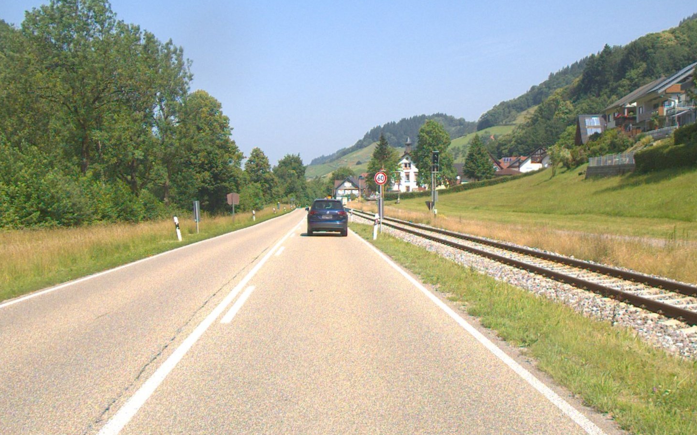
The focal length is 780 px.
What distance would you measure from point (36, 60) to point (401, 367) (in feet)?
175

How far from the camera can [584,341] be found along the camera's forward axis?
870 cm

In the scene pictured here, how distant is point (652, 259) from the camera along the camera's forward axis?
70.7ft

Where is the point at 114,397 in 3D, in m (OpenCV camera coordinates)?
(-1.86, 1.36, 6.18)

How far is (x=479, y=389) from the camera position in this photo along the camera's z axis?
660 cm

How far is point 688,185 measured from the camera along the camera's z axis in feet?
173

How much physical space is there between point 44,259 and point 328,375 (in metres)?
12.3

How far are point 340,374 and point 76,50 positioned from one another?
53630 mm

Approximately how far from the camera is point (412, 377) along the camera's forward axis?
7.06 meters

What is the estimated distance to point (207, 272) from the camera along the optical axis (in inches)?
703

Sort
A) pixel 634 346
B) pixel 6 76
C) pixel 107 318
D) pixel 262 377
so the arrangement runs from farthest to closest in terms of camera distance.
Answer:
pixel 6 76
pixel 107 318
pixel 634 346
pixel 262 377

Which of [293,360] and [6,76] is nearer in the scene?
[293,360]

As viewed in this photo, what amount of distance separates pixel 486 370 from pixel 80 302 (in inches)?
300

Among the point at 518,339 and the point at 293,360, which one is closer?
the point at 293,360

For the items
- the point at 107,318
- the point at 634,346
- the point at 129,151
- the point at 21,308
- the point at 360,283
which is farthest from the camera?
the point at 129,151

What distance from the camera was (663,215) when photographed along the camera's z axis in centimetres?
4324

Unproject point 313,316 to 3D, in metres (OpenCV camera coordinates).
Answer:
(-0.49, 1.30, 10.70)

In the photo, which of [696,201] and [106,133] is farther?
[106,133]

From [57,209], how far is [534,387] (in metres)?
42.0

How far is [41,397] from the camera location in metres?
6.22

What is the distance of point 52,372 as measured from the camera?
7.13 meters

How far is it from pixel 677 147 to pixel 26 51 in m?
55.3

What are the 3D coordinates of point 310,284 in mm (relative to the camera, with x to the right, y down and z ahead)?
(-726, 1226, 14881)
